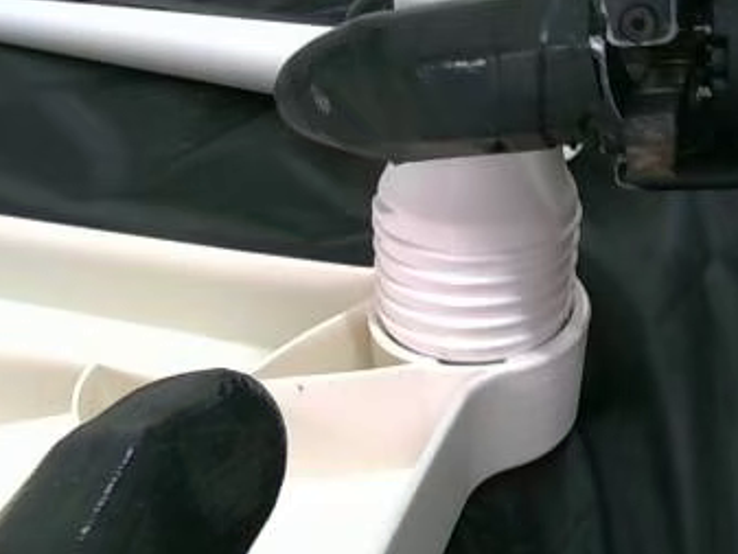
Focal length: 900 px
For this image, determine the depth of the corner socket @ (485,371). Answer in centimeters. Somewhere near 20.8 centimeters.
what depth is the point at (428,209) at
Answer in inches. I'd estimate 8.0 inches.
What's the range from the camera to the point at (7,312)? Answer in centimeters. That's 29.3 centimeters.
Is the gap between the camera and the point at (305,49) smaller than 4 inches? no
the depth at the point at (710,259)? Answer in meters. Its depth is about 0.285 meters.
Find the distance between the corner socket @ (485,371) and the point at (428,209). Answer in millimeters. It comes to 40 millimeters.
